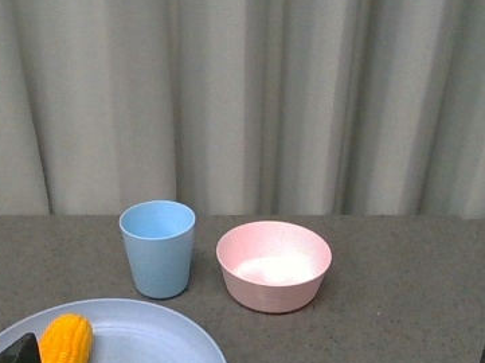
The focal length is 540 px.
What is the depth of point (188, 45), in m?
0.622
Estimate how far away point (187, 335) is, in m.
0.480
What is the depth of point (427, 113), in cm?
65.4
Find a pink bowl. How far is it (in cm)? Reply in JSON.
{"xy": [276, 261], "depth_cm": 60.6}
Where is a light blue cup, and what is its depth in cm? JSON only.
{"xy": [156, 227], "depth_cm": 58.0}
